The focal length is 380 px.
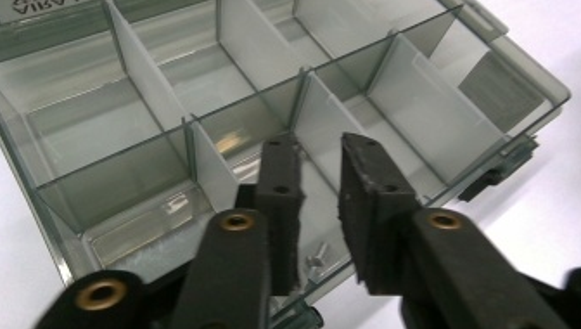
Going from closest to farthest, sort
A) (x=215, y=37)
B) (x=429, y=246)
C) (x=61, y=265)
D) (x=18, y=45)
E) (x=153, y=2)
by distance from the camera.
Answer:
(x=429, y=246), (x=61, y=265), (x=18, y=45), (x=153, y=2), (x=215, y=37)

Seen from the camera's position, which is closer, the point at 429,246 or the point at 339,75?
the point at 429,246

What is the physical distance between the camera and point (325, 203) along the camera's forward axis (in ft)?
0.524

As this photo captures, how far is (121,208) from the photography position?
13.9 centimetres

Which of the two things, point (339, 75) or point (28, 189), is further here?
point (339, 75)

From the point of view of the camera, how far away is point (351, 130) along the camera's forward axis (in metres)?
0.134

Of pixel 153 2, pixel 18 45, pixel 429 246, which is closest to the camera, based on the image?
pixel 429 246

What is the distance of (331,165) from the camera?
156mm

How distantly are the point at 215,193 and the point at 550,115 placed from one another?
0.452 feet

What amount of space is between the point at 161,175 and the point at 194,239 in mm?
27

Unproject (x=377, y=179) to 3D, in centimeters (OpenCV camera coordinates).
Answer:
(1.9, 0.3, 8.1)

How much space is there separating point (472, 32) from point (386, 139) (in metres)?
0.067

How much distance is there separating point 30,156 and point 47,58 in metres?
0.058

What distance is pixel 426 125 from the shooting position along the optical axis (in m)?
0.169

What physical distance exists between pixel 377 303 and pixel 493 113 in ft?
0.370

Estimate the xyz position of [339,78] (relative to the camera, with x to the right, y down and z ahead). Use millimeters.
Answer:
(21, -36, 160)

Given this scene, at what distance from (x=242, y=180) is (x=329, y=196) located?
37mm

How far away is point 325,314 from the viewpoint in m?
0.139

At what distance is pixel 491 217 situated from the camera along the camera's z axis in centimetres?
17.2

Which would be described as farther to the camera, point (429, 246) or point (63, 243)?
point (63, 243)

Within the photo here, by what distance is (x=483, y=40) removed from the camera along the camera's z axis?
0.180 m

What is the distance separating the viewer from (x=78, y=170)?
10.6 centimetres

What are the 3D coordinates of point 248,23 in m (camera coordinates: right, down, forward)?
(-0.018, -0.059, 0.158)
